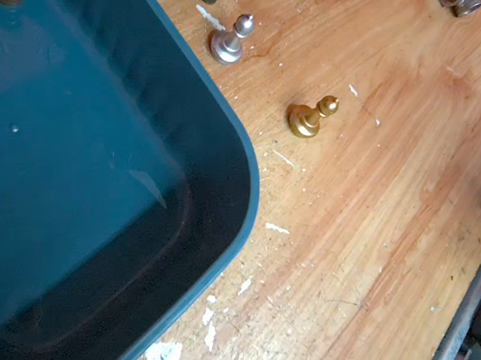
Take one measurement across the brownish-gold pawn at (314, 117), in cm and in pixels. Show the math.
Physical span ≈ 3.5 cm
Endpoints: (288, 124), (336, 112)
Apparent span = √((336 − 288)² + (124 − 112)²) = 49 px
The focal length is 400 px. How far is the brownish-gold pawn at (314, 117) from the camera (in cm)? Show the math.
Depth = focal length × physical span / apparent span = 400 × 3.5 / 49 = 28.6 cm
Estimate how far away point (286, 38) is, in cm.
32.9
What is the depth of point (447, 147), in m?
0.371
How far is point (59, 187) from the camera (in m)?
0.224
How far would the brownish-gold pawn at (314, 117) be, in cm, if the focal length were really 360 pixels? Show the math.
Depth = focal length × physical span / apparent span = 360 × 3.5 / 49 = 25.7 cm
